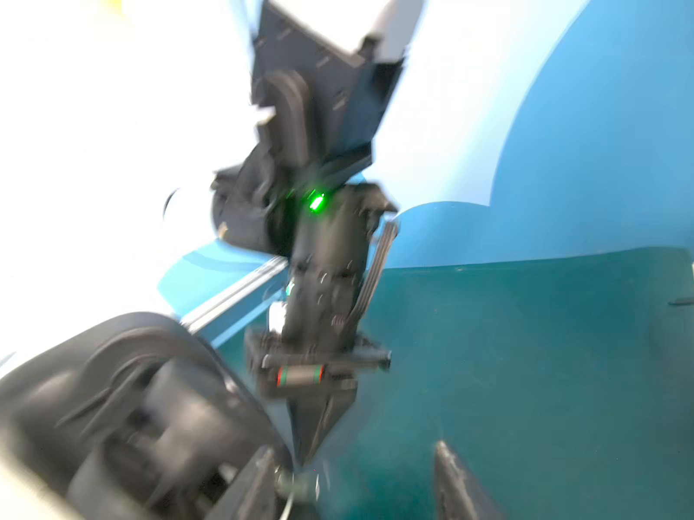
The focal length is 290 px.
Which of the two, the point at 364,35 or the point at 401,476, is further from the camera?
the point at 401,476

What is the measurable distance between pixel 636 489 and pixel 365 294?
0.205m

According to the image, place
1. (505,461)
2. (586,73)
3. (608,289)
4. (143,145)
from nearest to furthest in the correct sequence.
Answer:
(505,461) → (608,289) → (586,73) → (143,145)

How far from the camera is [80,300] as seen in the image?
1.645ft

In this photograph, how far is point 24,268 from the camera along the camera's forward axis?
461 millimetres

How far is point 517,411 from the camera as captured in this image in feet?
0.784

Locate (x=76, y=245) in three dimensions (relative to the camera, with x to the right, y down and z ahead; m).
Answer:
(-0.458, -0.023, 0.504)

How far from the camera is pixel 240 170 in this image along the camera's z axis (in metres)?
0.201

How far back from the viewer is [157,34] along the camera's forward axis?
0.592m

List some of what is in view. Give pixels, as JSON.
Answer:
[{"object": "luggage", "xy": [130, 405]}]

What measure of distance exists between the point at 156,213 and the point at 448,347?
0.583m

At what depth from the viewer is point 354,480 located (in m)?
0.240

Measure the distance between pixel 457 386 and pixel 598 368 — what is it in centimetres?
11.9

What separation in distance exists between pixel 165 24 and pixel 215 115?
16.1cm

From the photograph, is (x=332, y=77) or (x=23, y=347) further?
(x=23, y=347)

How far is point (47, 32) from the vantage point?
1.590ft

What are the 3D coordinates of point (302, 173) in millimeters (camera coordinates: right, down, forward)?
(-23, -41, 152)

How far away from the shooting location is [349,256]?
0.176 meters
